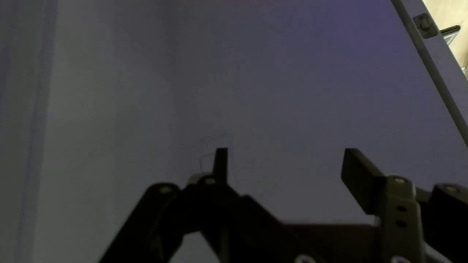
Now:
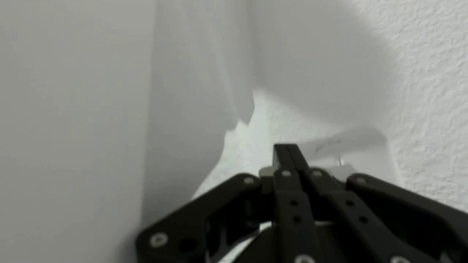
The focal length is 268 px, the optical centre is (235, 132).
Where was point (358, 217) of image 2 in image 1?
on the gripper
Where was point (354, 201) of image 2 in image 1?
on the gripper
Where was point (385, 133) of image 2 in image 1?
[226, 132]
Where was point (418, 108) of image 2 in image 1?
[238, 120]
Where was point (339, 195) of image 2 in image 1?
on the gripper
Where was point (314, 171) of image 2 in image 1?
on the gripper
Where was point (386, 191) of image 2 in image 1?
on the gripper
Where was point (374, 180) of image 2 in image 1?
on the gripper
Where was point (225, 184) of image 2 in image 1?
on the gripper
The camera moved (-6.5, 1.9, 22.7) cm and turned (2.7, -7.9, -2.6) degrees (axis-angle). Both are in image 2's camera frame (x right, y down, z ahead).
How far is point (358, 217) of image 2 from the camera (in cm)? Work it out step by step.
In image 1: it moves with the camera, so can't triangulate
Estimated depth ≈ 8.9 cm
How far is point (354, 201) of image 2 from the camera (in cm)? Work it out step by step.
In image 1: it moves with the camera, so can't triangulate
Estimated depth ≈ 9.9 cm
